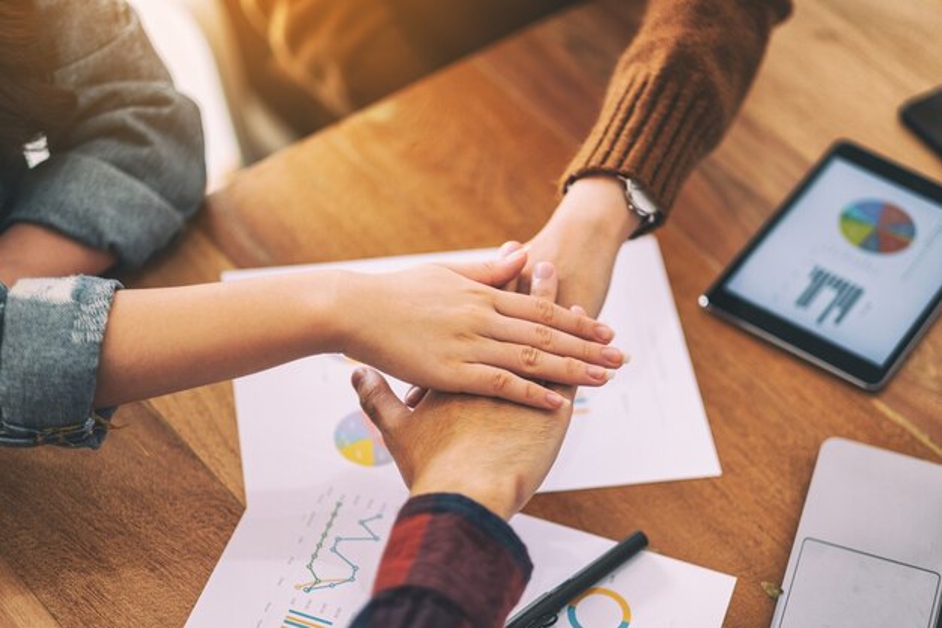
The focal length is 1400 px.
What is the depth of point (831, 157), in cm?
95.8
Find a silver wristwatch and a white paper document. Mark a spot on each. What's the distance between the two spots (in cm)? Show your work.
Silver wristwatch: pixel (641, 207), depth ~ 88.8 cm
White paper document: pixel (599, 426), depth ~ 84.6 cm
Difference across the image ~ 13.9 cm
Depth difference = 88.8 - 84.6 = 4.2 cm
Straight-line distance = sqrt(difference across the image**2 + depth difference**2) = sqrt(13.9**2 + 4.2**2) = 14.5 cm
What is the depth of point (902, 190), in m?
0.932
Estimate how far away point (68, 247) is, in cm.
86.1
